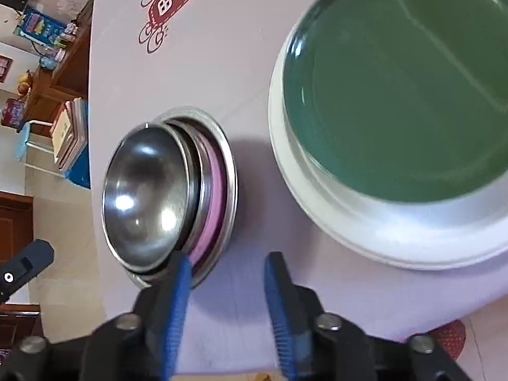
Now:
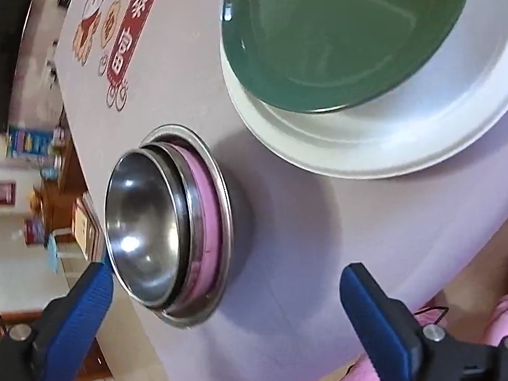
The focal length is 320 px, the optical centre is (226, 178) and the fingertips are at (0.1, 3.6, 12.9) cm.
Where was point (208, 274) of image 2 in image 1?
[194, 260]
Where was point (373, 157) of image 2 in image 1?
[366, 237]
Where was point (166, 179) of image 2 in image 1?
[187, 167]
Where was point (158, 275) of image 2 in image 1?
[143, 242]
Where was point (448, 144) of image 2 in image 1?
[429, 260]
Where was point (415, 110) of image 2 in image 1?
[419, 217]
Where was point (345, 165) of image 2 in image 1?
[342, 229]
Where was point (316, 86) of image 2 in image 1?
[355, 165]
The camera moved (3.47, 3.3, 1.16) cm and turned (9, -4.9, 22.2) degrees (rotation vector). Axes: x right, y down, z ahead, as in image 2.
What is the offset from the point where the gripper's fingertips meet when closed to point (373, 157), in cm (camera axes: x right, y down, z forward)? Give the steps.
Same point in image 1: (366, 237)
Lens distortion: significant, but it mostly cancels in the depth
Without the rotation = (366, 237) rotated by (-9, 4.9, -22.2) degrees = (427, 225)
Shift in y = 225 - 157 = 68 px
Pixels from centre = 225 - 178 = 47 px
Depth = (focal length * move down - pixels from centre * move ahead) / shift = (320 * 3.3 - 47 * 1.16) / 68 = (1056 - 54.52) / 68 = 1001.48 / 68 = 14.7 cm
Right of the camera: about 7.4 cm
Down from the camera: about -1.0 cm
Offset = (right, down, depth) - fingertips = (7.4, -1.0, 14.7) - (0.1, 3.6, 12.9) = (7.3, -4.6, 1.8) cm
Between the fingers? no
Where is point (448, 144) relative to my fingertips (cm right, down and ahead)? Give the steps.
Same point in image 1: (429, 260)
Lens distortion: too large to triangulate
Depth: about 11.7 cm
Right of the camera: about 10.0 cm
Down from the camera: about -1.5 cm
Offset = (right, down, depth) - fingertips = (10.0, -1.5, 11.7) - (0.1, 3.6, 12.9) = (9.9, -5.1, -1.2) cm
Between the fingers? no
